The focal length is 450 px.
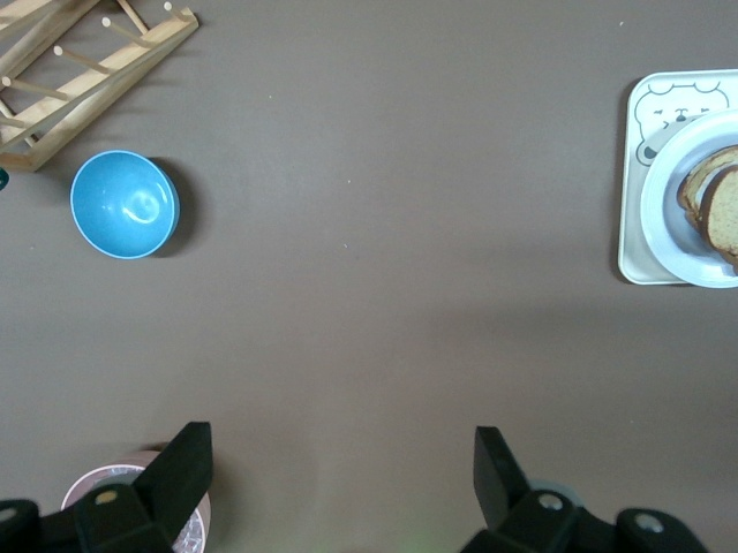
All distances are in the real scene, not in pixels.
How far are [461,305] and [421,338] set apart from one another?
72 mm

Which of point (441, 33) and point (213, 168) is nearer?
point (441, 33)

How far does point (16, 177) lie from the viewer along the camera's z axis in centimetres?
61.0

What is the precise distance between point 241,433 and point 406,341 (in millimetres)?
283

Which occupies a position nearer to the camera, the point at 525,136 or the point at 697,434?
the point at 525,136

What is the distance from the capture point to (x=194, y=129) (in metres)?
0.590

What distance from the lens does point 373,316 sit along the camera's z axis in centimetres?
62.5

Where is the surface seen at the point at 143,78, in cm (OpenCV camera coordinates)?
(-30.1, -26.7, 58.2)

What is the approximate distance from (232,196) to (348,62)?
0.232 meters

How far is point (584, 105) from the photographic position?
22.33 inches

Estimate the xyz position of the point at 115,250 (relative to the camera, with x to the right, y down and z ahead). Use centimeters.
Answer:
(-33.5, -4.1, 58.0)

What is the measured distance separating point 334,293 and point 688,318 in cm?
48.9

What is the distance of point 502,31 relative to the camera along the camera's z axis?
55.6 cm

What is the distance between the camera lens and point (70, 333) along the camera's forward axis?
0.646m

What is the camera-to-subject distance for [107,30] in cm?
57.4

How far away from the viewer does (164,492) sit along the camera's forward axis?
0.385 ft

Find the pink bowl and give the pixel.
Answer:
(190, 535)

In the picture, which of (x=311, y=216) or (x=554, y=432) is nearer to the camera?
(x=311, y=216)
